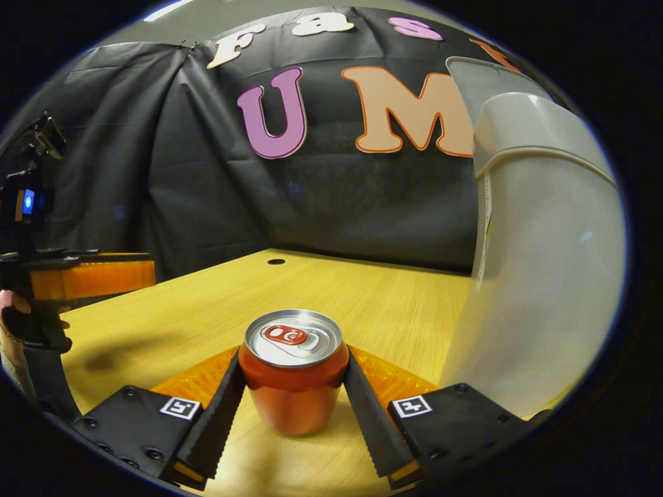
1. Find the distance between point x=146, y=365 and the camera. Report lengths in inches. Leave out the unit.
6.8
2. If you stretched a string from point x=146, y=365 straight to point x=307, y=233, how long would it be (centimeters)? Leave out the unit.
59.8
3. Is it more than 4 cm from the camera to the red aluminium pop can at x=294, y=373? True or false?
true
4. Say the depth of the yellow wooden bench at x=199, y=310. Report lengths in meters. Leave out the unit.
0.343
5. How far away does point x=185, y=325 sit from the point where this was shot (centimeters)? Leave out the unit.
28.4
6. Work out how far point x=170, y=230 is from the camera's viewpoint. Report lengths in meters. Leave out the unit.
0.621
